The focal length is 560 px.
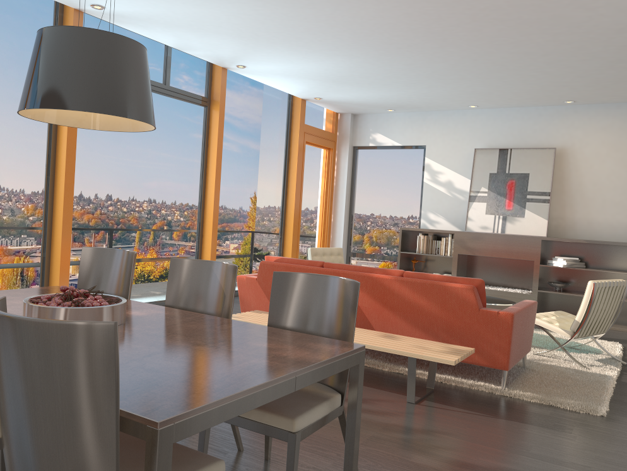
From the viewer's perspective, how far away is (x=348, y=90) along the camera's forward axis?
27.2ft

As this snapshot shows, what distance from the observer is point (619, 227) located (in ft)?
26.1

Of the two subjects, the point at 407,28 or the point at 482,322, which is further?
the point at 407,28

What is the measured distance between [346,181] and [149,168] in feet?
13.9

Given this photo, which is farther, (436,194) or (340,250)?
(436,194)

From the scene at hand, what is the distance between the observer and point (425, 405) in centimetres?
386

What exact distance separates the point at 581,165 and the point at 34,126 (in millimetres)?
7229

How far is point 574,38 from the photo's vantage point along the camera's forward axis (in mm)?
5454

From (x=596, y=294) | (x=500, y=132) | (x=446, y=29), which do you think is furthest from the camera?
(x=500, y=132)

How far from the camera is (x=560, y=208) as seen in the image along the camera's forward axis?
8.37 metres

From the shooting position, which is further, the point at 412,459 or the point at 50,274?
the point at 50,274

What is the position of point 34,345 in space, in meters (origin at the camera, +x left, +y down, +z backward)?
(0.66, 0.26, -1.32)

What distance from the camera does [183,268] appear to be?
10.2 ft

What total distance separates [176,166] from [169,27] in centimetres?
179

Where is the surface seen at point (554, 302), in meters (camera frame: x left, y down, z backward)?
(-3.56, 0.99, -8.27)

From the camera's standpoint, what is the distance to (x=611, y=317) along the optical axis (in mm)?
5470

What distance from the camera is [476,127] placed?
9.03m

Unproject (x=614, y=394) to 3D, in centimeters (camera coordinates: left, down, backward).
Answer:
(-236, 125, -440)

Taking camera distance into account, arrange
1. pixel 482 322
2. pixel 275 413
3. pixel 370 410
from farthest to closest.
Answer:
pixel 482 322 > pixel 370 410 > pixel 275 413

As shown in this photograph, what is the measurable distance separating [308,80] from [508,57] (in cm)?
277

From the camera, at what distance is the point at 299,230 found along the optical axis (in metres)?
9.33

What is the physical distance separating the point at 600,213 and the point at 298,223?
4.57 m

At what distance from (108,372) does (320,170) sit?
8759 millimetres
